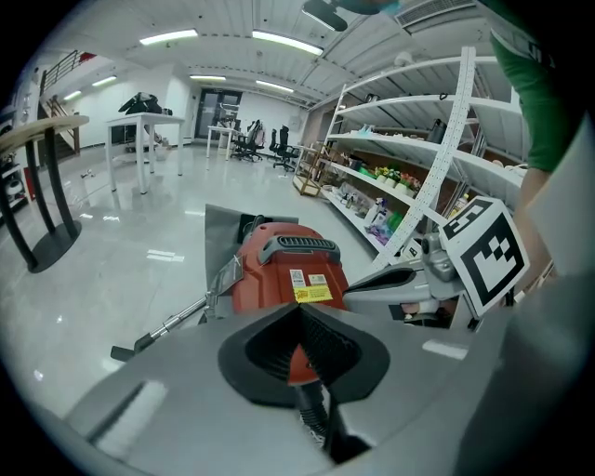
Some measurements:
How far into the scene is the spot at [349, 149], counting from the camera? 91.3 in
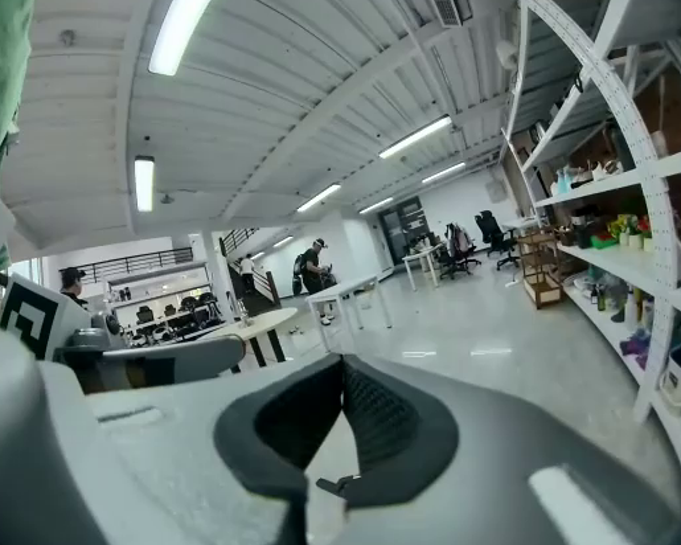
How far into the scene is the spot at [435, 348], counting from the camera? 69.0 in
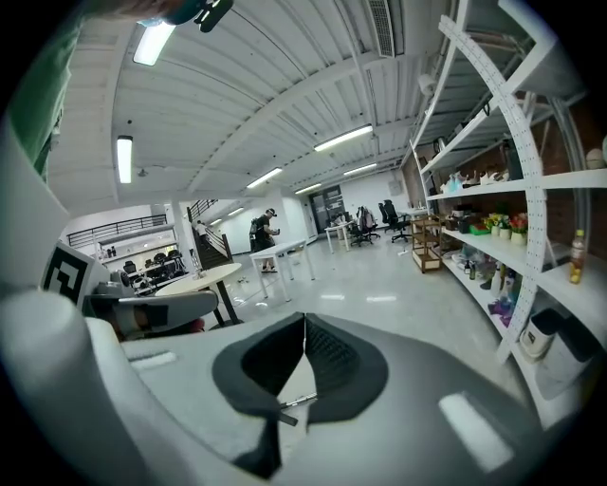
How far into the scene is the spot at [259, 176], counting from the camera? 165.1 in
